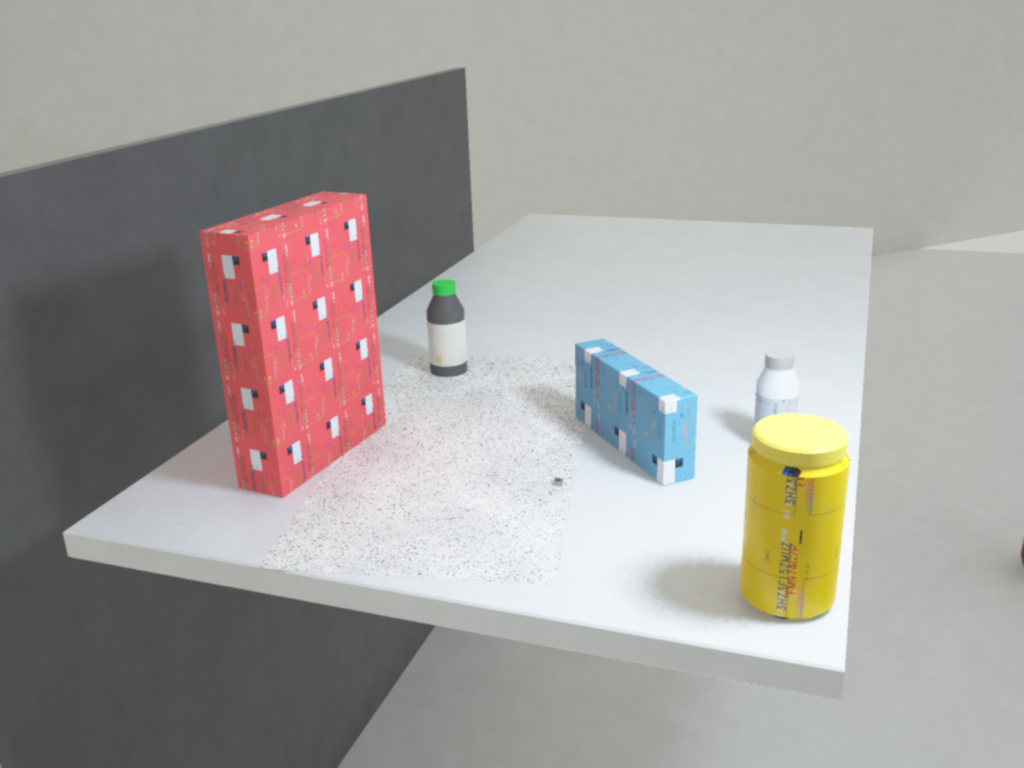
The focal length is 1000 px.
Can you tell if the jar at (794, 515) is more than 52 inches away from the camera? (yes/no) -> no
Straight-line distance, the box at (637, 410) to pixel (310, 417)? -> 13.2 inches
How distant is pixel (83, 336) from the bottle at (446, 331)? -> 16.9 inches
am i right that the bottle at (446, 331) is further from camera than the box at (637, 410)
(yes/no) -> yes
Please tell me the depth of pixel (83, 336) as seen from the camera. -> 45.2 inches
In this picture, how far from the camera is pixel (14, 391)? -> 41.8 inches
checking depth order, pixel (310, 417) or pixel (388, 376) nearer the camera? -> pixel (310, 417)
